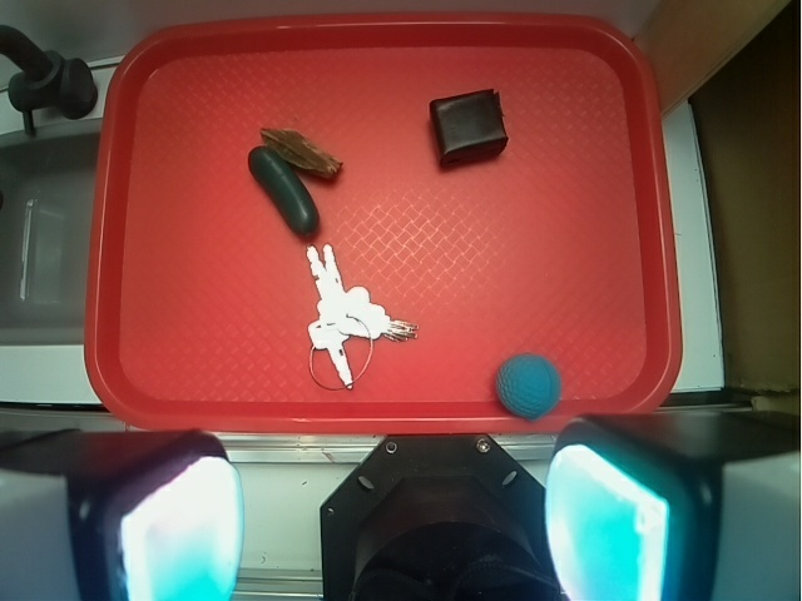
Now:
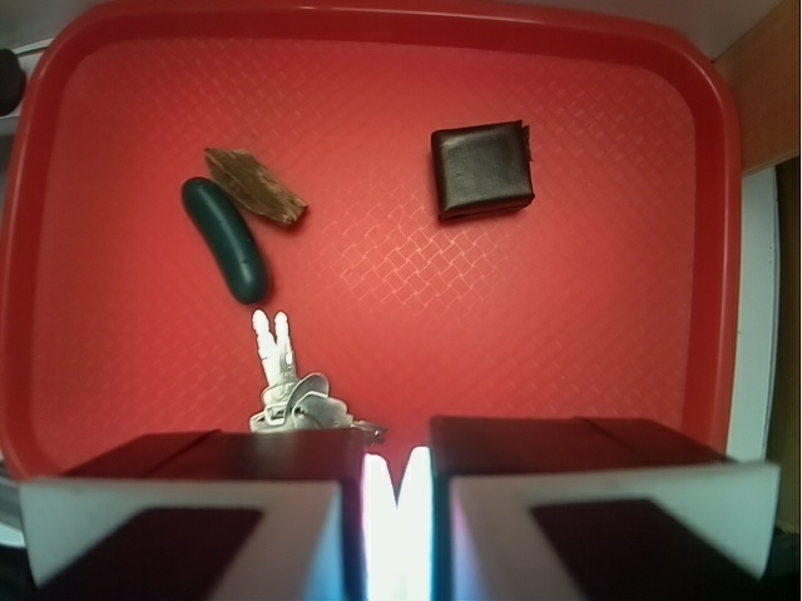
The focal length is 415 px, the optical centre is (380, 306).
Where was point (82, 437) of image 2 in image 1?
[166, 363]
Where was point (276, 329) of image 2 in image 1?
[324, 257]
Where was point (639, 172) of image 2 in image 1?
[584, 122]
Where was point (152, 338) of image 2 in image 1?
[225, 276]
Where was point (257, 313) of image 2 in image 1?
[308, 247]
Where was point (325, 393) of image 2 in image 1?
[366, 301]
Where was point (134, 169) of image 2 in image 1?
[204, 150]
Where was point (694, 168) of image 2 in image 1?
[626, 115]
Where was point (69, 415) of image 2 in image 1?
[155, 346]
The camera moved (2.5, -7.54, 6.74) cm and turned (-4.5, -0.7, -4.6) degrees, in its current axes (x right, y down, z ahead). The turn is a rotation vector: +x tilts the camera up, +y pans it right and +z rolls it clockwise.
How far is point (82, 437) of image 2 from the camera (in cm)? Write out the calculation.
Match in image 1: (166, 363)
Lens distortion: too large to triangulate
Depth by eye ≈ 24.2 cm
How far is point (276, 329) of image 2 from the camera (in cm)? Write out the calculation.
Match in image 1: (324, 257)
Lens distortion: small
With the camera's turn undone = (324, 257) rotated by (4.5, 0.7, 4.6) degrees = (334, 220)
Disparity in y = 220 - 329 = -109 px
Pixels from centre = 220 - 306 = -86 px
Depth = (focal length * move down - pixels from centre * move ahead) / disparity = (415 * (-7.54) - (-86) * 6.74) / (-109) = (-3129.1 - (-579.64)) / (-109) = -2549.46 / (-109) = 23.4 cm
